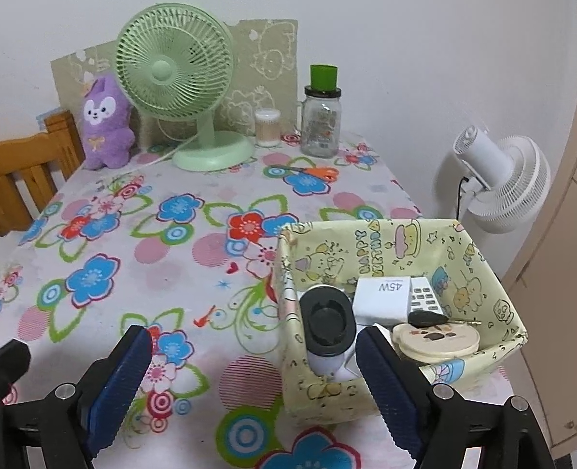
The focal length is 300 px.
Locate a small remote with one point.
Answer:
(425,299)

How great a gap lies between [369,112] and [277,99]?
0.751 ft

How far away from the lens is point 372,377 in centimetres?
9.4

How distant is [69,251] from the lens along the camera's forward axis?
36.7cm

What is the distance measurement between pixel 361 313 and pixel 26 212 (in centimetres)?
102.1

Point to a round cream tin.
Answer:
(437, 340)

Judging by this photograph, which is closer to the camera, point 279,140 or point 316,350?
point 316,350

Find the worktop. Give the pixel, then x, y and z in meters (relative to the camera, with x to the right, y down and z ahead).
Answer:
(169, 258), at (-0.154, 0.030, 0.364)

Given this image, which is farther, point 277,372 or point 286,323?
point 277,372

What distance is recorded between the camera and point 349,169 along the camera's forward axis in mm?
564

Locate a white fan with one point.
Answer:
(507, 180)

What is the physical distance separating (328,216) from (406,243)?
16.9cm

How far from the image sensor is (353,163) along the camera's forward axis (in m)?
0.58

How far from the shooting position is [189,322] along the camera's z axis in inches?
11.50

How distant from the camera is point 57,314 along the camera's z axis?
0.28 m

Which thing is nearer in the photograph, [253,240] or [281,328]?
[281,328]

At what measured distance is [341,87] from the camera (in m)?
0.64

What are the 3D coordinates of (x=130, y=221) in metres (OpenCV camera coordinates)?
(-0.247, -0.022, 0.422)

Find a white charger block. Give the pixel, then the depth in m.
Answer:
[384,299], 0.271 m

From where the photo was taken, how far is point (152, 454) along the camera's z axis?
0.596 ft

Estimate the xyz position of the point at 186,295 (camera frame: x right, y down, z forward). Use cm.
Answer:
(-11.6, 7.0, 32.0)

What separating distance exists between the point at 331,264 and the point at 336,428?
0.509 feet

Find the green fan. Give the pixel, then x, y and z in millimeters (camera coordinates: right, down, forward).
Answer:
[178, 79], at (-161, -242, 391)
